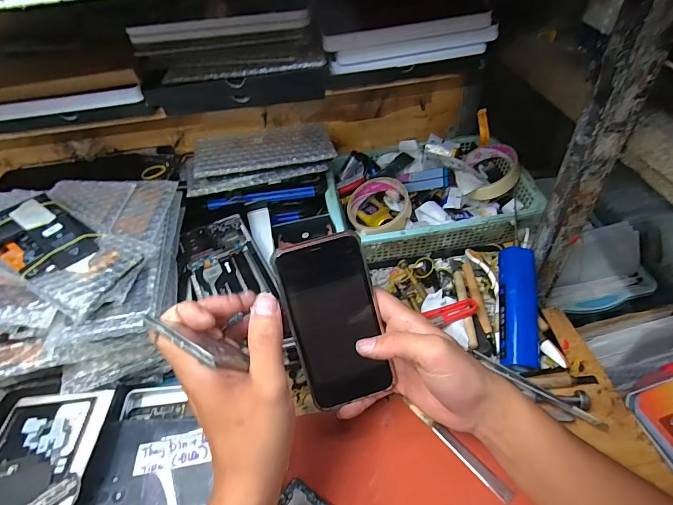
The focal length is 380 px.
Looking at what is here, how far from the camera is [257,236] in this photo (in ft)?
1.550

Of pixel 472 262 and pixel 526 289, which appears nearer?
pixel 526 289

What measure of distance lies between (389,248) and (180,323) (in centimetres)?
28.5

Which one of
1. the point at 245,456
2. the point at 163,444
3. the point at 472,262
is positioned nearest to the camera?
the point at 245,456

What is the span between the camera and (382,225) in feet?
1.625

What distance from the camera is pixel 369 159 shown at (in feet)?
1.863

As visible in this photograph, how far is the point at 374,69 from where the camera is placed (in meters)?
0.424

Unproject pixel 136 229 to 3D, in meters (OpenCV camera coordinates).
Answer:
(-0.202, -0.023, 0.398)

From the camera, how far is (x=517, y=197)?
1.633 feet

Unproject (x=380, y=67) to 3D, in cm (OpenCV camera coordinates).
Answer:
(5.0, -20.8, 42.2)

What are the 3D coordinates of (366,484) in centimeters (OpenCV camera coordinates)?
(2.7, 20.7, 33.5)

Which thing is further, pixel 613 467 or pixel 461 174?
pixel 461 174

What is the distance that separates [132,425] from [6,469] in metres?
0.099

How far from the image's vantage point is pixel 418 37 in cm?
40.4

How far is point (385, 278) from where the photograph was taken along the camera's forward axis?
493mm

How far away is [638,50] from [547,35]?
17.5cm

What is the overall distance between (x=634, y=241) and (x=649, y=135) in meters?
0.357

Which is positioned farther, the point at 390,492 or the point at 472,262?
the point at 472,262

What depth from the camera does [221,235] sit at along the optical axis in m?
0.451

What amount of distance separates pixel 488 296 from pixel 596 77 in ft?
0.842

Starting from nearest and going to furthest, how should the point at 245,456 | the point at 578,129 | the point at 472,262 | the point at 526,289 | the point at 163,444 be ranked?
the point at 245,456 < the point at 578,129 < the point at 163,444 < the point at 526,289 < the point at 472,262

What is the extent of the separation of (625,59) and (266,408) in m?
0.337

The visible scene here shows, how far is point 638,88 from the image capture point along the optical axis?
261 millimetres
